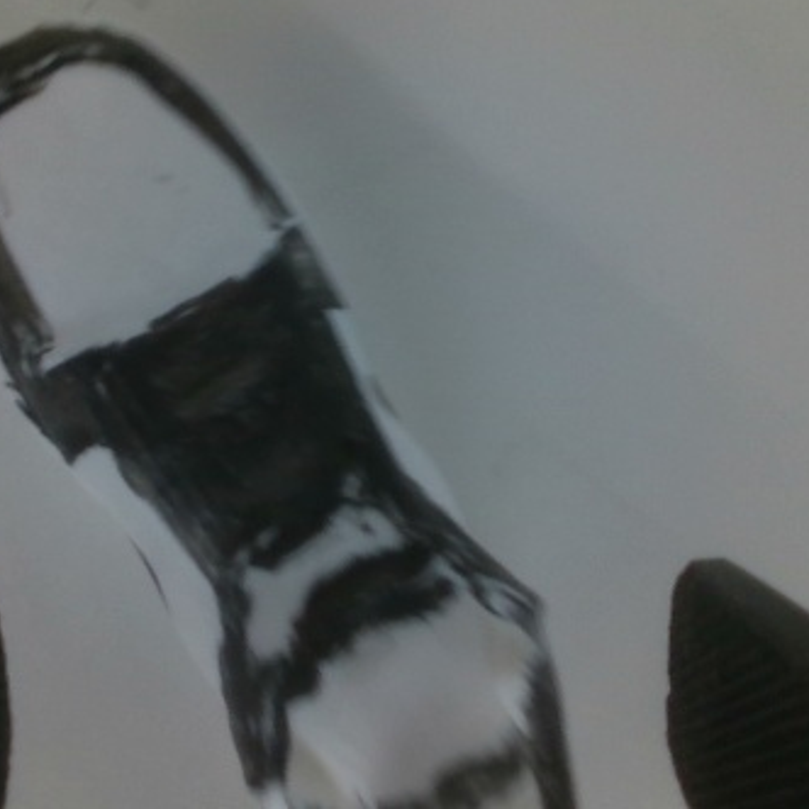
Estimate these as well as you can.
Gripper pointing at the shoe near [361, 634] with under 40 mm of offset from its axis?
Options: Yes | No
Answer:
Yes
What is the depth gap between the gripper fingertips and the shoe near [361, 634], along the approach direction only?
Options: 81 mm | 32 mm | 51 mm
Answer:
32 mm
